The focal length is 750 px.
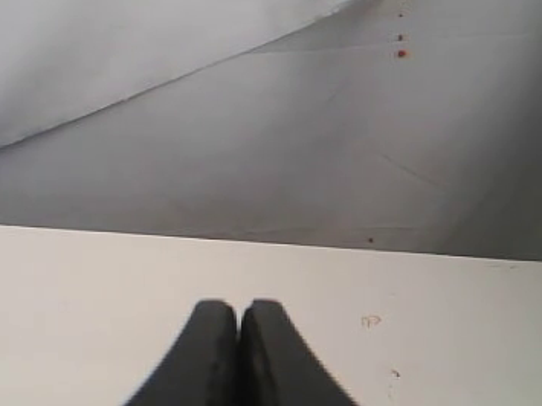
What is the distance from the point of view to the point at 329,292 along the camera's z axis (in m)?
0.622

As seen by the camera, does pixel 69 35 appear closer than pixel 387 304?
No

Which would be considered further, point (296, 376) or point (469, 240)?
point (469, 240)

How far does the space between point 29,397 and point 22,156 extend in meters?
0.512

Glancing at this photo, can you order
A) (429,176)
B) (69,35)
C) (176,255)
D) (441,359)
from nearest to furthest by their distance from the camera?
(441,359) → (176,255) → (69,35) → (429,176)

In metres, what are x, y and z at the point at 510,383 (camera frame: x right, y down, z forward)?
(0.162, 0.123, 0.530)

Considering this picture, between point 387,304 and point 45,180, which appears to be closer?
point 387,304

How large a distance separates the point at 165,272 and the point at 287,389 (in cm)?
55.8

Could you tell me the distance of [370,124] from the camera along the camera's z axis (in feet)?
3.002

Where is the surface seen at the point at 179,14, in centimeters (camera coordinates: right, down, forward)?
(-10.6, -21.8, 85.9)

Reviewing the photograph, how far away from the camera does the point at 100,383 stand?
19.54 inches

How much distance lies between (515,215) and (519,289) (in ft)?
1.084

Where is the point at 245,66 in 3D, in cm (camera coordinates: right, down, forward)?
(-3.1, -16.2, 88.7)

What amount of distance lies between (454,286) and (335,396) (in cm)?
57.8

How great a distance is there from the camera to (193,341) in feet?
0.328

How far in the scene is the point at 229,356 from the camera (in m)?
0.097

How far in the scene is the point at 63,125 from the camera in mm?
913

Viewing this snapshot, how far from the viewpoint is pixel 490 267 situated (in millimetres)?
682

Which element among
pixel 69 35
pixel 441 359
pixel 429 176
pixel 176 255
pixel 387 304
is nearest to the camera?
pixel 441 359

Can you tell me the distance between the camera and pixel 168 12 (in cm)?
85.8

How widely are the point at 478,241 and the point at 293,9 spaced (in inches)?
14.88

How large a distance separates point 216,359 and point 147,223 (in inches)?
34.97

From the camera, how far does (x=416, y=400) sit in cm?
50.4
